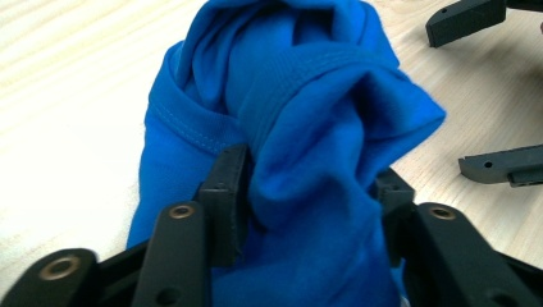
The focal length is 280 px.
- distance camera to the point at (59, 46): 5.7 inches
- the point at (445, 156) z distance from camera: 6.1 inches
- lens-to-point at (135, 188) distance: 4.9 inches
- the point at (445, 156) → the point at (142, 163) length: 6.1 inches
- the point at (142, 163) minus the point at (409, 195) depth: 1.0 inches
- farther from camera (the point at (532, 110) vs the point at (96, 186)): the point at (532, 110)
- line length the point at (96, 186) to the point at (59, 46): 3.2 inches
